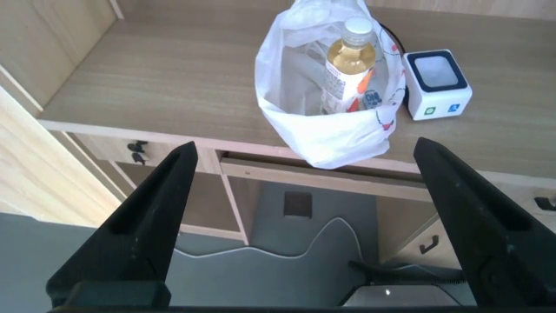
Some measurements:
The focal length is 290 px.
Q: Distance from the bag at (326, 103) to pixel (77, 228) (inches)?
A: 44.3
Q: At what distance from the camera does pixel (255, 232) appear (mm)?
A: 1097
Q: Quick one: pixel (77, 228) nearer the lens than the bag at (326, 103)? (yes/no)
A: No.
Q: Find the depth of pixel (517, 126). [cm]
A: 50.5
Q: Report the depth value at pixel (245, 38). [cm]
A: 63.4
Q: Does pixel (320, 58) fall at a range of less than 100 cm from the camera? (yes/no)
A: Yes.
